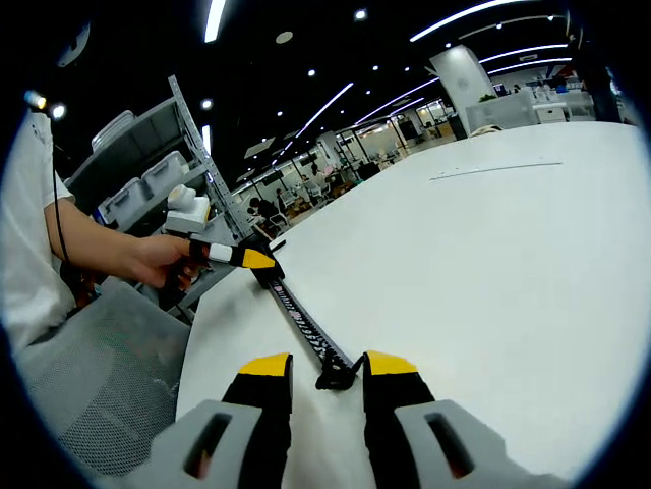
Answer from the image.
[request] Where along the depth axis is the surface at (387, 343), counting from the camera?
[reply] It's 13.1 centimetres away.
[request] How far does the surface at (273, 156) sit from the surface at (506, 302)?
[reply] Roughly 608.7 centimetres in a straight line.
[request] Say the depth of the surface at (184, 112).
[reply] Close to 83.1 centimetres.
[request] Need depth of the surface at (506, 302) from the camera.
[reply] 9.9 centimetres, roughly.
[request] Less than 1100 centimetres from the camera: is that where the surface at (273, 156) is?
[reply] yes
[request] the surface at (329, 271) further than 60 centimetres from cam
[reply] no
